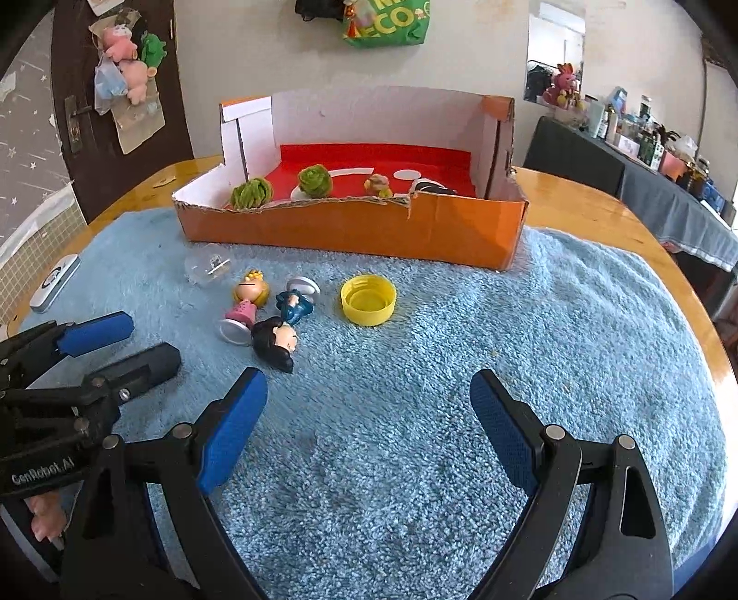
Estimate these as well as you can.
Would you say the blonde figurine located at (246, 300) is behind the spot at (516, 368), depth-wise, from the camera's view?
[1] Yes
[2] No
1
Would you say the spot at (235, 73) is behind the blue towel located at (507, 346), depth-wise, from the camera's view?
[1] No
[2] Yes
2
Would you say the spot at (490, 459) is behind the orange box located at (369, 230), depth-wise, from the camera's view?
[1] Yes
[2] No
2
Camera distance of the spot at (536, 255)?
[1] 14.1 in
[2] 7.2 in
2
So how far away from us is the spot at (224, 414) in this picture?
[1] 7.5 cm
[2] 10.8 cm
1
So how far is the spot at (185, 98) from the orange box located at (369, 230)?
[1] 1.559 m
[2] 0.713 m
1
